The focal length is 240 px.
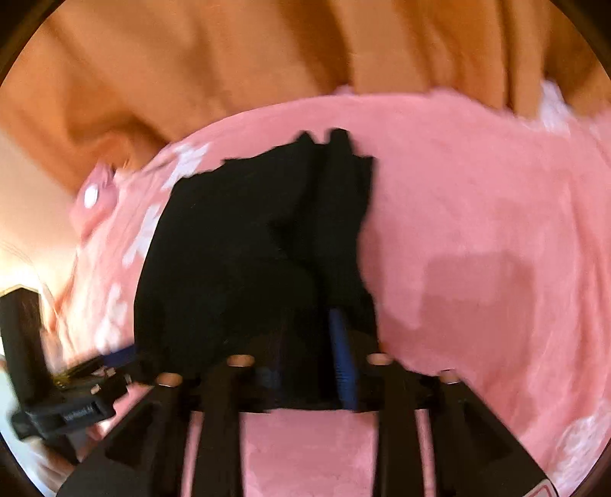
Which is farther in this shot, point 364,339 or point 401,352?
point 401,352

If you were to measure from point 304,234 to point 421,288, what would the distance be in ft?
0.297

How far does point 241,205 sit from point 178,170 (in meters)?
0.282

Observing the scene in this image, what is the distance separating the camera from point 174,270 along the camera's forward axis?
17.1 cm

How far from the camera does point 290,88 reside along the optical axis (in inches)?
9.98

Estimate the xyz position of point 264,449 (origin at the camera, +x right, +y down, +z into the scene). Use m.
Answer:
(-0.031, 0.145, 0.133)

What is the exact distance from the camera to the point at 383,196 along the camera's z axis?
0.649ft

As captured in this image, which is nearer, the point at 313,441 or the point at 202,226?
the point at 313,441

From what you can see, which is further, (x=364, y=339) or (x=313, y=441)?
(x=313, y=441)

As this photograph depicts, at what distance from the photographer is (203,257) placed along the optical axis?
0.548ft

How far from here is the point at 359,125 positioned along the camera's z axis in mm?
252

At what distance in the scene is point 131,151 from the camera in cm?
34.1

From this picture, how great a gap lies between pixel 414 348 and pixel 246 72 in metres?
0.345

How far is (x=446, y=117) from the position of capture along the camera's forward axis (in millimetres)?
217

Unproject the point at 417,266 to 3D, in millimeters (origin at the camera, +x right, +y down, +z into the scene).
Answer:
(82, 7, 160)

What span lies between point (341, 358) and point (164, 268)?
0.166 m

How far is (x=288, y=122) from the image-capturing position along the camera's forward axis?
0.290 meters
